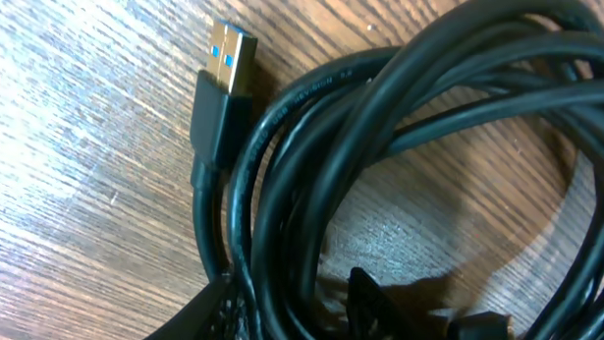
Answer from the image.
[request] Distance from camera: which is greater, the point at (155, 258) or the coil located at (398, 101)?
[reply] the point at (155, 258)
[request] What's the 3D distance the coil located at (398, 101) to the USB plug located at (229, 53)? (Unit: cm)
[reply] 3.6 cm
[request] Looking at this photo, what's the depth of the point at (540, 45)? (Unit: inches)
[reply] 2.6 in
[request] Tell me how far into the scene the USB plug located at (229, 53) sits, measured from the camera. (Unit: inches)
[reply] 2.7 in
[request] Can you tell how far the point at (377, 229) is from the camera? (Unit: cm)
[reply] 10.6 cm
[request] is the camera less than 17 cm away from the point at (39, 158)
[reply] yes
